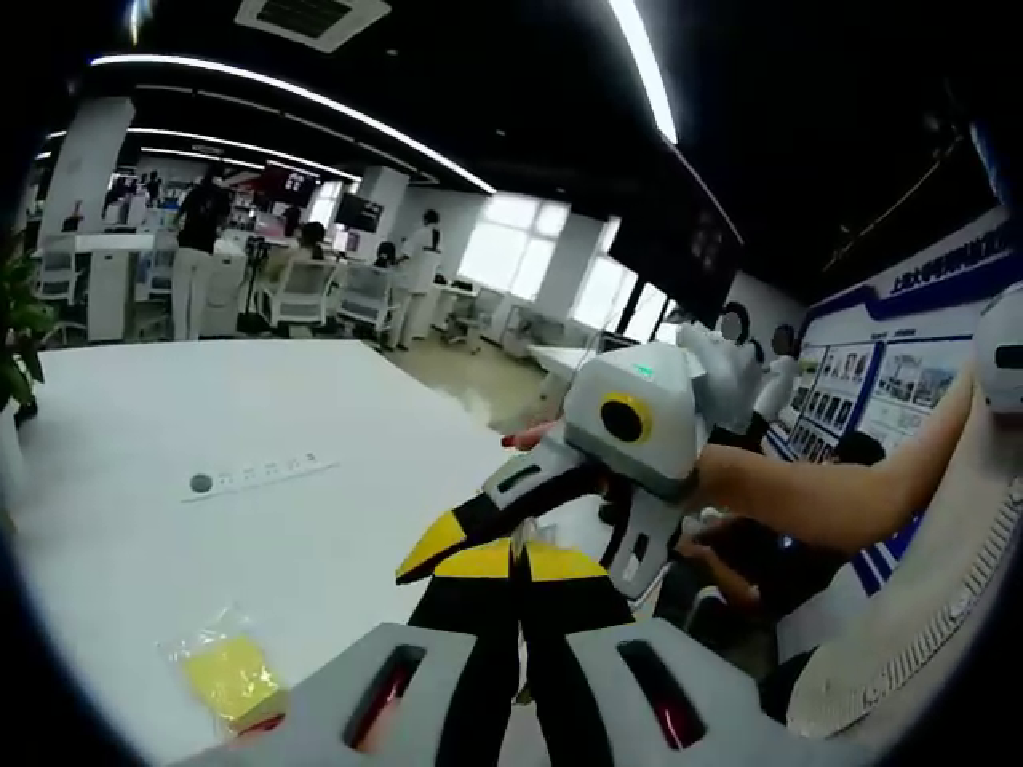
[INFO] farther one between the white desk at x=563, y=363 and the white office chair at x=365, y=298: white office chair
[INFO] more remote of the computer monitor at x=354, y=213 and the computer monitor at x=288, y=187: computer monitor at x=354, y=213
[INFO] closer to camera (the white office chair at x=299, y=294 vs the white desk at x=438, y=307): white office chair
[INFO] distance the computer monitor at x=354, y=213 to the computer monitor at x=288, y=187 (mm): 843
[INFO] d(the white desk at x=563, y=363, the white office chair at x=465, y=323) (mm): 2801
